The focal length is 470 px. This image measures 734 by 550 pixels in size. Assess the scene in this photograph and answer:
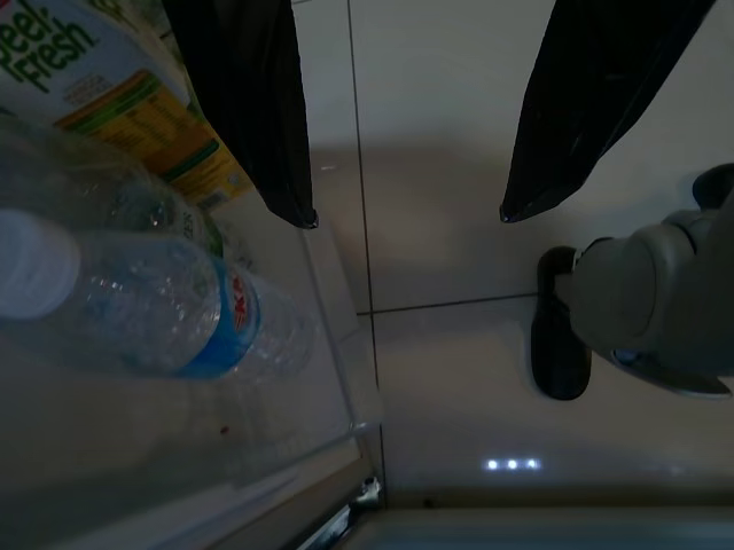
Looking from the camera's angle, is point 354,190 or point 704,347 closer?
point 704,347

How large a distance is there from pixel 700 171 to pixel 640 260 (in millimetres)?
441

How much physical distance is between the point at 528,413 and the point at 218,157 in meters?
0.514

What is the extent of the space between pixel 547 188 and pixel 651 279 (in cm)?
22.0

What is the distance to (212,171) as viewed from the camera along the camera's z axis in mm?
295

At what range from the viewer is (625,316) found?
0.969ft

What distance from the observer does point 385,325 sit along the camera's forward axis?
61.7cm

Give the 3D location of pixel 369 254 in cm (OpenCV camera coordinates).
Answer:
(0.3, -2.0, 64.0)

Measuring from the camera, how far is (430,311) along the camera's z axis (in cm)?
62.6

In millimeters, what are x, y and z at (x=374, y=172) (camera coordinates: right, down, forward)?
(10, -138, 662)

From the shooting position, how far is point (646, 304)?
0.274 meters

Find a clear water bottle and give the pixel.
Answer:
(148, 309)

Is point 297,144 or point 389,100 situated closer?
point 297,144

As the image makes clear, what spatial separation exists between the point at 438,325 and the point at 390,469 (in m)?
0.197

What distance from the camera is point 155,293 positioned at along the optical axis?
0.569 ft

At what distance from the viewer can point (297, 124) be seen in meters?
0.087

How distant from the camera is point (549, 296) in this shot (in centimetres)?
58.7

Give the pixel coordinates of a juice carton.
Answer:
(109, 80)

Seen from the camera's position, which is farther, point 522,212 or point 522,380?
point 522,380
